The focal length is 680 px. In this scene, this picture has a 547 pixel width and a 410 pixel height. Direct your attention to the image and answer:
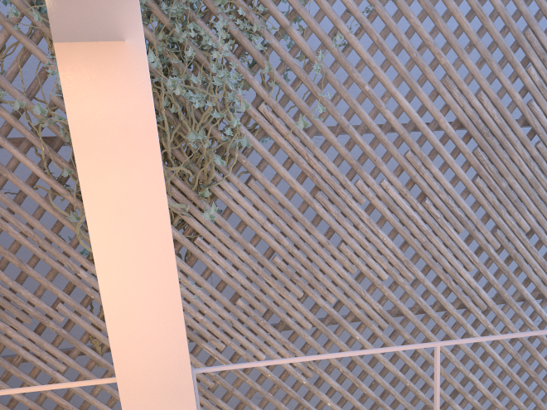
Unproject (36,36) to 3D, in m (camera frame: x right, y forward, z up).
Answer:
(-0.83, 2.94, 0.53)

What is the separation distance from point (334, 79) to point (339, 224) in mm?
536

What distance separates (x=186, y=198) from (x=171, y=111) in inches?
12.0

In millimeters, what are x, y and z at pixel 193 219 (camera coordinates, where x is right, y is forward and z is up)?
(-321, 3003, -63)

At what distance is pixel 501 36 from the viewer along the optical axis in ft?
11.1

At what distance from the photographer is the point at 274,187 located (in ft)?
10.2

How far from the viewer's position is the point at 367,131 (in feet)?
10.9

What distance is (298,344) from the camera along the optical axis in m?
4.47

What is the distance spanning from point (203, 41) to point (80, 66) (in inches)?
65.4

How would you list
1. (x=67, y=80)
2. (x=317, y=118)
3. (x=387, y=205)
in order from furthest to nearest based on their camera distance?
(x=387, y=205)
(x=317, y=118)
(x=67, y=80)

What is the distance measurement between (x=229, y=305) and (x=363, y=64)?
1.11 meters

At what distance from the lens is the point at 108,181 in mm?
1377

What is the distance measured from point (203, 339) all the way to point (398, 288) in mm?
1893

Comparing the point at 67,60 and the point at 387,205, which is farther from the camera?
the point at 387,205

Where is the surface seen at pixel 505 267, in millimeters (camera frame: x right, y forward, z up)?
(1102, 3394, -265)

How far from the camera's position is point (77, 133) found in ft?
4.50

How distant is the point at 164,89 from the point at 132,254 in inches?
75.2

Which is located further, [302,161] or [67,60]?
[302,161]

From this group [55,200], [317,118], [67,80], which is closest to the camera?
[67,80]

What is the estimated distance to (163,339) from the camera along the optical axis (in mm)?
1385

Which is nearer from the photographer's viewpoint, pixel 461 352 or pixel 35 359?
pixel 35 359

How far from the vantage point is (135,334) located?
1377mm

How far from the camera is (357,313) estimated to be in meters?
3.19
